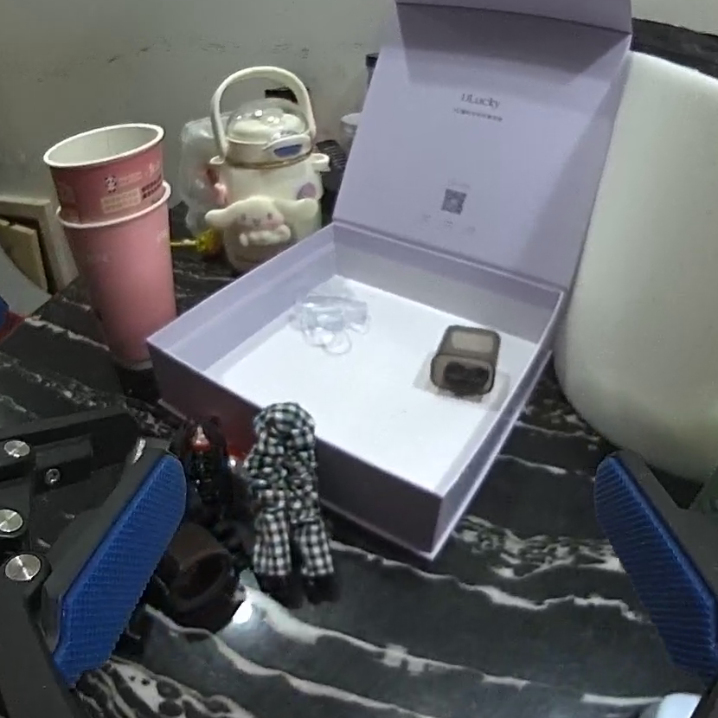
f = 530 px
- small smoky case position in the image: 469,360
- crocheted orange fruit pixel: Not found
- depth at the checked scrunchie: 25.5 cm
